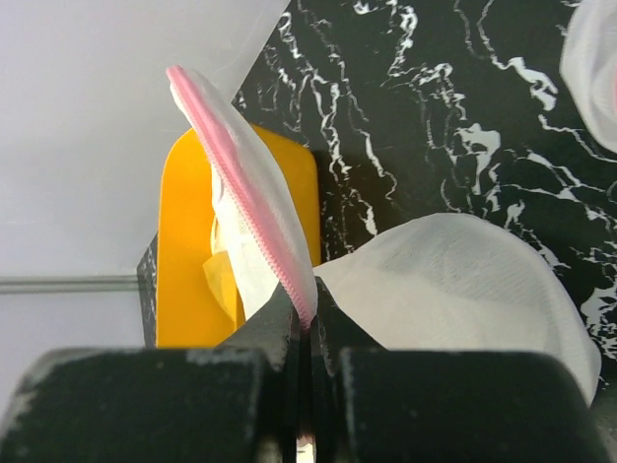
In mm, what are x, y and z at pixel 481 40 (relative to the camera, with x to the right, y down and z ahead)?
(138, -152, 305)

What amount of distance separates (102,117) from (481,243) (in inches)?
22.64

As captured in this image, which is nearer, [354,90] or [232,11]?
[354,90]

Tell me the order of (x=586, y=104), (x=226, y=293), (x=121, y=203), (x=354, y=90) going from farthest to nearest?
1. (x=121, y=203)
2. (x=226, y=293)
3. (x=354, y=90)
4. (x=586, y=104)

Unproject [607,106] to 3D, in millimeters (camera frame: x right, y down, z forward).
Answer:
(148, -62, 188)

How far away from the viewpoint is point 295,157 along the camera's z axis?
41.6cm

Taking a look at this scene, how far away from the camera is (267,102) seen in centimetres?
55.0

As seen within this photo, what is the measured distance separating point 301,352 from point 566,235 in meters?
0.240

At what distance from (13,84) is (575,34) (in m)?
0.623

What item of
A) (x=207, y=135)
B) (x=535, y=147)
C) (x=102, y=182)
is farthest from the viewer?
(x=102, y=182)

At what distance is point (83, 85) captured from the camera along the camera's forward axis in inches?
21.28

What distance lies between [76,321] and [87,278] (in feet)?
0.359

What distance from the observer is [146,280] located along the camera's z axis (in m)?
0.916

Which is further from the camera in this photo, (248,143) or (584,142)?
(584,142)

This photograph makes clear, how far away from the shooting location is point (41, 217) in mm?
736

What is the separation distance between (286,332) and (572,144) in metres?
0.255

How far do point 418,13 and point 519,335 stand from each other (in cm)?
29.2

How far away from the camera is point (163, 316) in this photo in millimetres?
492

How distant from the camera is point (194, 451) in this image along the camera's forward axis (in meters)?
0.029

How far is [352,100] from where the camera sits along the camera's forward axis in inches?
16.34

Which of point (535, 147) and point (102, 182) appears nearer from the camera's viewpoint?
point (535, 147)

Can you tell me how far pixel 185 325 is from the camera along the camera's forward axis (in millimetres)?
504

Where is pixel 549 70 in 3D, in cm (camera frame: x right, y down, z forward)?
(16.7, -11.2, 26.5)
